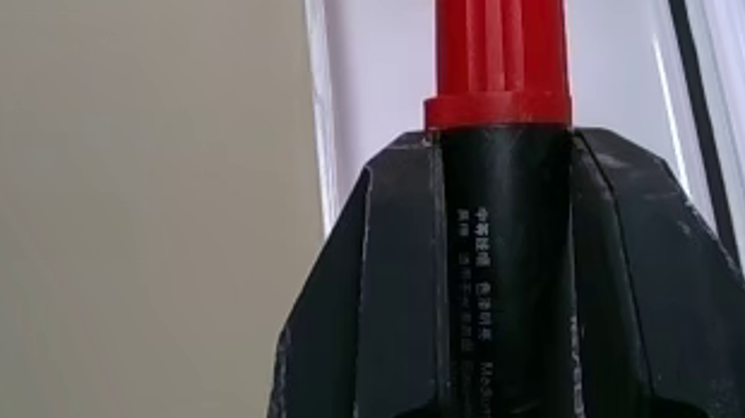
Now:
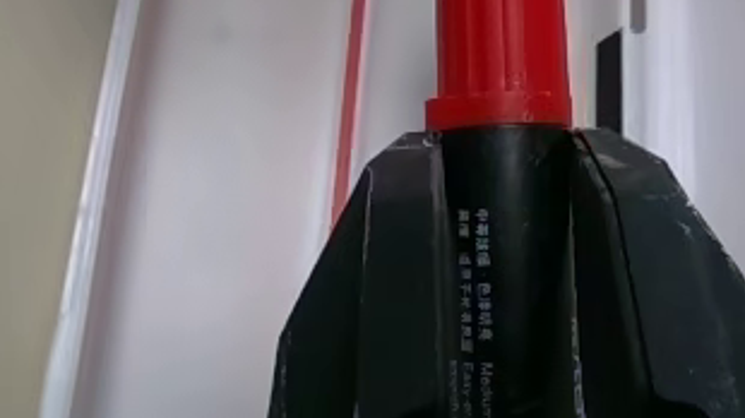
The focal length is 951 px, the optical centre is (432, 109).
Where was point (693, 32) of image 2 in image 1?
out of view
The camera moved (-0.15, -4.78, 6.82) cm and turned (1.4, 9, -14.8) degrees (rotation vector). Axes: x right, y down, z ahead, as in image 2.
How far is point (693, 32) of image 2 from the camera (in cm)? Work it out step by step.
Same point in image 1: out of view, so can't triangulate
Depth by eye ≈ 15.4 cm
